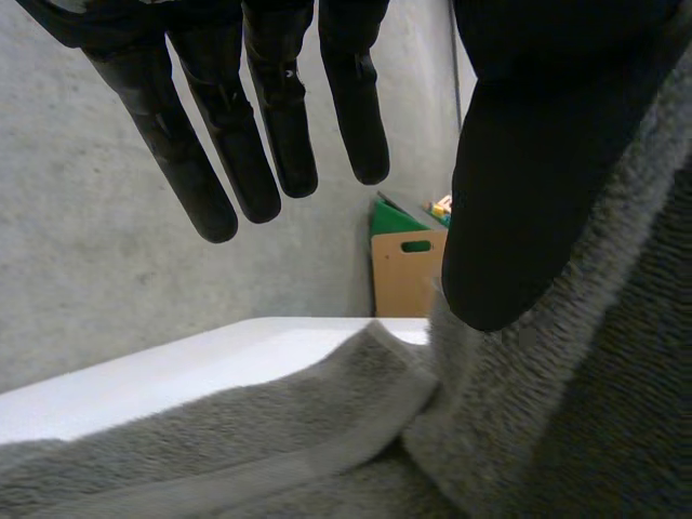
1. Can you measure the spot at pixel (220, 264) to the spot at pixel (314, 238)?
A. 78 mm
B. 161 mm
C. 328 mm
C
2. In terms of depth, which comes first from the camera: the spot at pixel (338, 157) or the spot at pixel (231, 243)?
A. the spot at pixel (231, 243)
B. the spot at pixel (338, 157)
A
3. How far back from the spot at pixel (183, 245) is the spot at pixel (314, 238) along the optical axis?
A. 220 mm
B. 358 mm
B
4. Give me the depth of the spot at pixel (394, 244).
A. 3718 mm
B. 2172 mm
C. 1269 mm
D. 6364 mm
C
